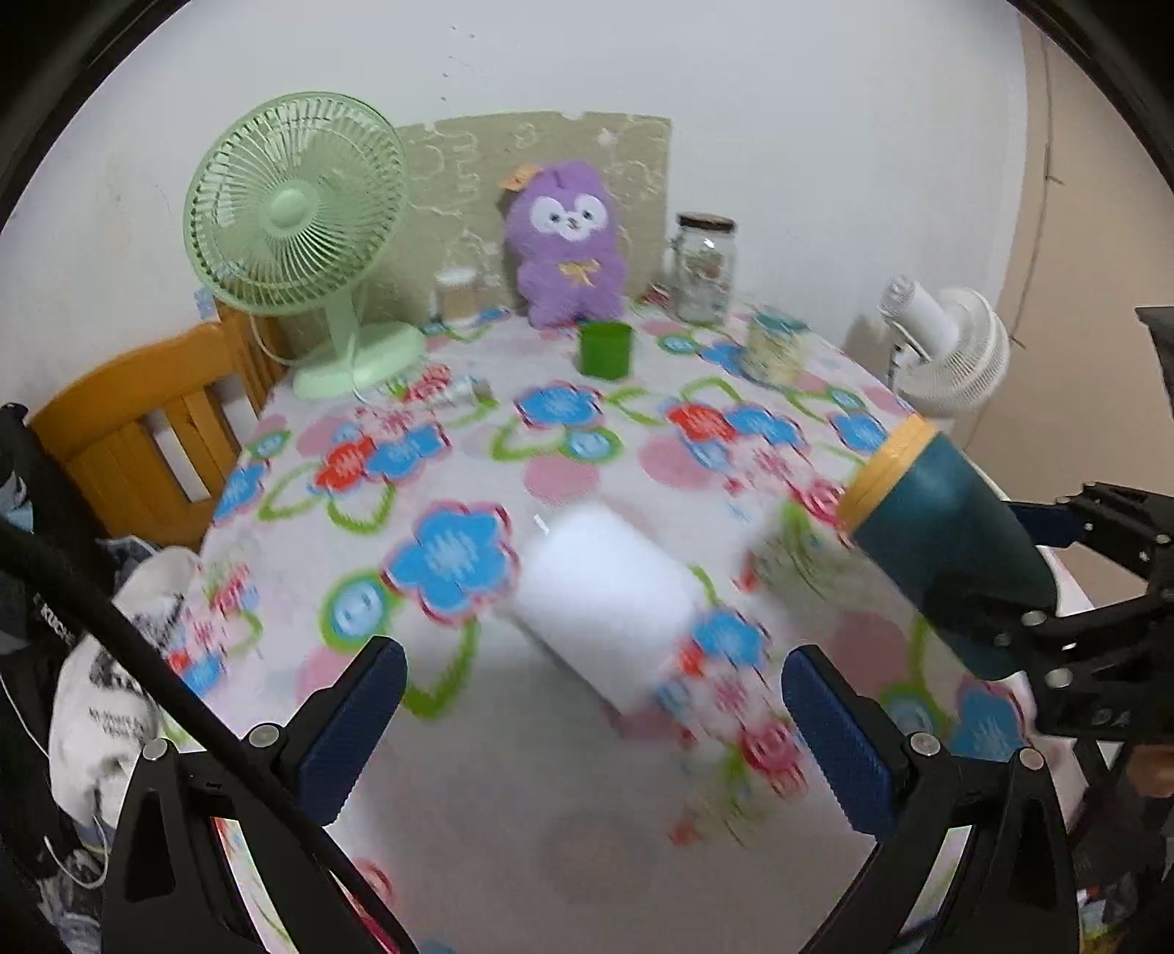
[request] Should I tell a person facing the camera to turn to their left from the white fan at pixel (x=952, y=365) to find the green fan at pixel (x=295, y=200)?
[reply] no
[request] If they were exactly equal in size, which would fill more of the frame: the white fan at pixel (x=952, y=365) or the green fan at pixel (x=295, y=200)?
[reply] the green fan
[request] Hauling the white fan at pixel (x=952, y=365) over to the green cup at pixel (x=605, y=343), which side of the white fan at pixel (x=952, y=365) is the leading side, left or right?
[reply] left
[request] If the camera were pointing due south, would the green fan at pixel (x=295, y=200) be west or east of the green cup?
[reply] east
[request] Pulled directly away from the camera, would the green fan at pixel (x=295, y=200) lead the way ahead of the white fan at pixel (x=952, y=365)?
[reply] no
